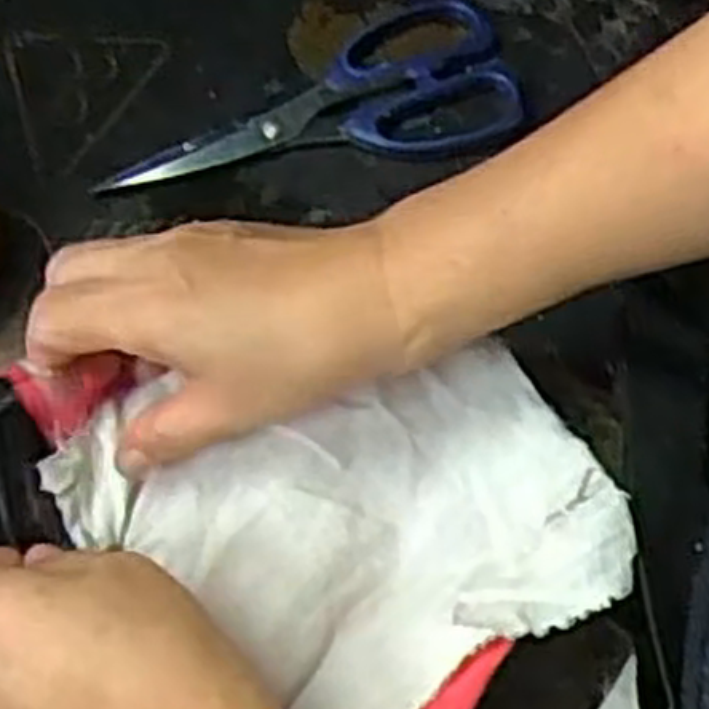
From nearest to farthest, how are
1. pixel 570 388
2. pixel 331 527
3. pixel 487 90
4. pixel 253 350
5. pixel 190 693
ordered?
1. pixel 190 693
2. pixel 253 350
3. pixel 331 527
4. pixel 570 388
5. pixel 487 90

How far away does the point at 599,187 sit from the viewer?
0.35 m

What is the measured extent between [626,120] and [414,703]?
7.21 inches

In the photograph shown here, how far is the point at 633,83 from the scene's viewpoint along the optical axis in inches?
13.85

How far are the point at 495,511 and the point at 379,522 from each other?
1.58 inches

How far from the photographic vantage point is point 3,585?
1.213 ft

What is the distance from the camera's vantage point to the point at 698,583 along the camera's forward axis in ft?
1.17

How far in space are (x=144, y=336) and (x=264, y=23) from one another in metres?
0.24

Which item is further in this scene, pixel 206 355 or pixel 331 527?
pixel 331 527

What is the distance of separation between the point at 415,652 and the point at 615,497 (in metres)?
0.08

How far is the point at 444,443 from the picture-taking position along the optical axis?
16.92 inches

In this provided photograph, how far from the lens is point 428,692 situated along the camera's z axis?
0.37 metres

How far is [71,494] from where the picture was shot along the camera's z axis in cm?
43.5

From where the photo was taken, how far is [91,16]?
579mm

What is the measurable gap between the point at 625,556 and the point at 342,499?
0.322ft

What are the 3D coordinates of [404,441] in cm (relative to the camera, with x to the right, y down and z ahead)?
(1.8, 3.0, 43.0)

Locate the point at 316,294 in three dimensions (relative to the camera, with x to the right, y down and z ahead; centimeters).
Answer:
(-1.2, -1.9, 37.7)

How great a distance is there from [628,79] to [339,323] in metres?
0.12

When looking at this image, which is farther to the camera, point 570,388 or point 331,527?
point 570,388

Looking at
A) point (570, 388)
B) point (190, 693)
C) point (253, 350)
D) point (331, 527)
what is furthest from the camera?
point (570, 388)

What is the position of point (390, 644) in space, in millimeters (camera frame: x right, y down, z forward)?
(12, 91, 395)

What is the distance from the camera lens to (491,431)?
0.42 m

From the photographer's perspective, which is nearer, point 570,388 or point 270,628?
point 270,628
